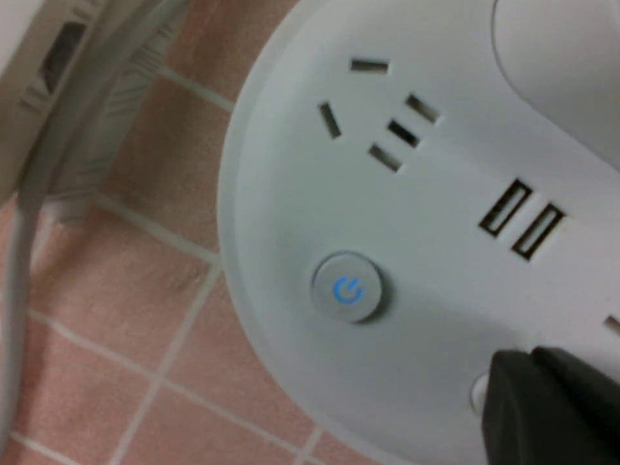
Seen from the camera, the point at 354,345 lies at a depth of 131 millimetres.
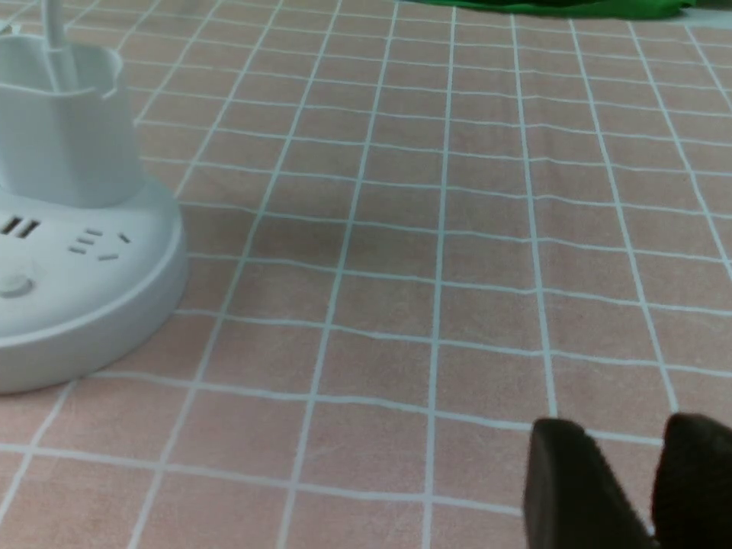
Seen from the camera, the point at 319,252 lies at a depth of 352 millimetres.
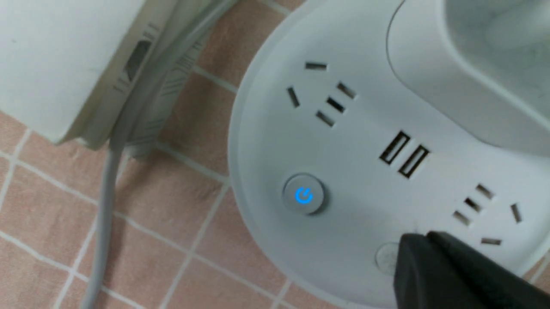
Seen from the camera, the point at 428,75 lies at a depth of 110 millimetres.
